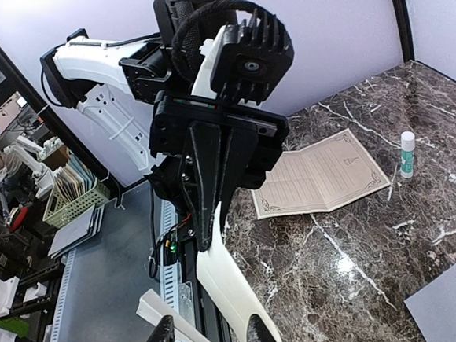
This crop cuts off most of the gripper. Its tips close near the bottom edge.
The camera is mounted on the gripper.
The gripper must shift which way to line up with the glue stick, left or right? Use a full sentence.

To grasp the glue stick, the jaws have to slide right.

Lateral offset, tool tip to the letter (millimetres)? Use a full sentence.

The lateral shift required before the jaws line up with the letter is 15mm to the right.

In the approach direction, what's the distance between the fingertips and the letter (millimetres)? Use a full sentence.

The forward offset of the letter from the gripper's fingertips along the gripper's axis is 46mm.

